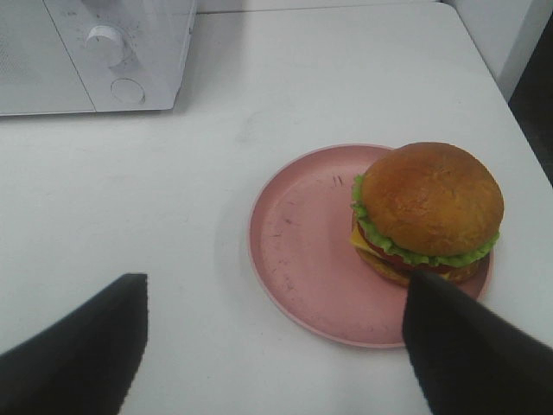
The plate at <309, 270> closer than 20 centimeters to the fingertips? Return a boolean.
False

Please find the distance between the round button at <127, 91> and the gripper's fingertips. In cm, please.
Roughly 43.2 centimeters

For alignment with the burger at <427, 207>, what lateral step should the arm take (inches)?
4.5 inches right

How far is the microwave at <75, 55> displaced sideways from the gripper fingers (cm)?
20.2 centimeters left

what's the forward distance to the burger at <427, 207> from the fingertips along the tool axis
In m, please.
Roughly 0.189 meters

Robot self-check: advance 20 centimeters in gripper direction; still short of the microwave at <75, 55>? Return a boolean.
True

